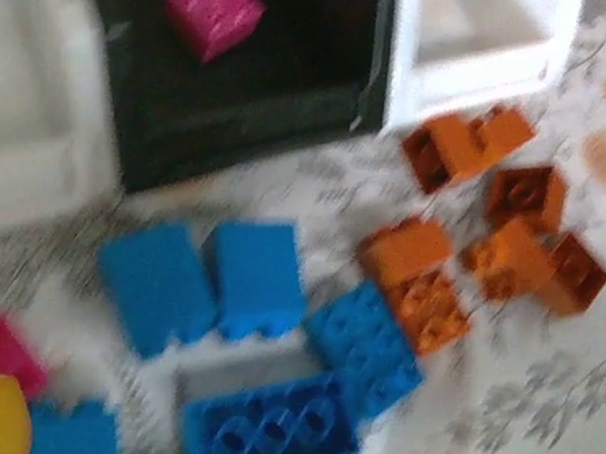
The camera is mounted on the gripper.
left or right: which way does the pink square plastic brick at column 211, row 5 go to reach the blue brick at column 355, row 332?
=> right
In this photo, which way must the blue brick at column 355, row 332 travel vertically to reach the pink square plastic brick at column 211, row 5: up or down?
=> up
